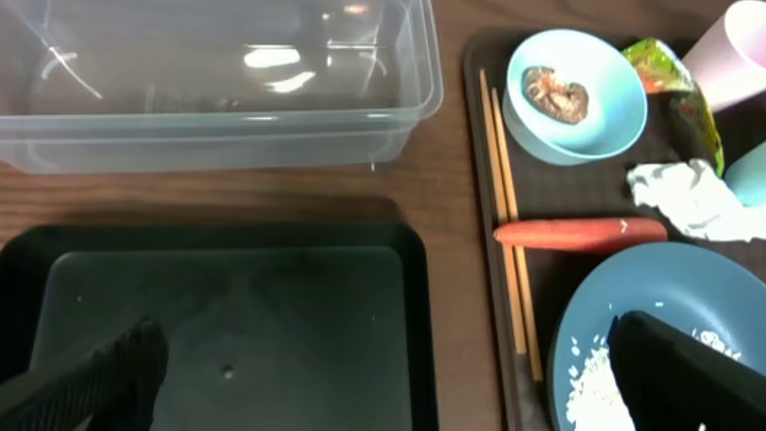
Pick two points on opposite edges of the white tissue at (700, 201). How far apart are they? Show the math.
Physical size: about 10.7 cm
Endpoints: (643, 165), (757, 237)
Size in pixels = sqrt((757 - 643)^2 + (237 - 165)^2) = 135 px
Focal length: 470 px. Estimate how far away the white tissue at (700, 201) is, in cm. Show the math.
Depth = focal length * physical size / size in pixels = 470 * 10.7 / 135 = 37.3 cm
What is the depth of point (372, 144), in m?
0.346
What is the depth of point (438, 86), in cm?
30.8
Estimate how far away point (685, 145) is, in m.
0.430
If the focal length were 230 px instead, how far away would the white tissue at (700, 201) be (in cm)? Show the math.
Depth = focal length * physical size / size in pixels = 230 * 10.7 / 135 = 18.2 cm
